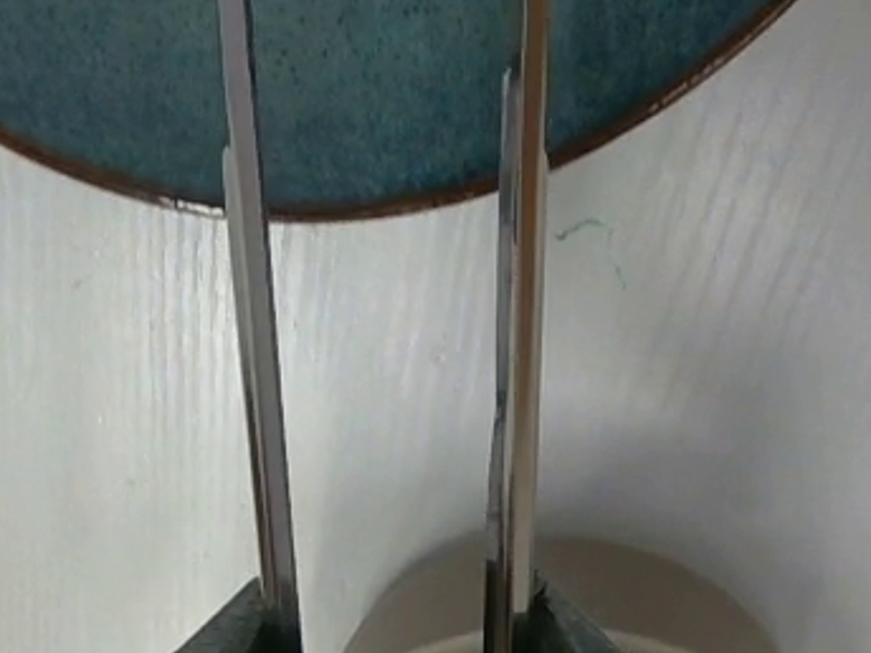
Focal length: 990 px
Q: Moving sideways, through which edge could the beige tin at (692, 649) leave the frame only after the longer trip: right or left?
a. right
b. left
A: b. left
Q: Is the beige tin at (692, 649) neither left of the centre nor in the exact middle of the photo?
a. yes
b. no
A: a. yes
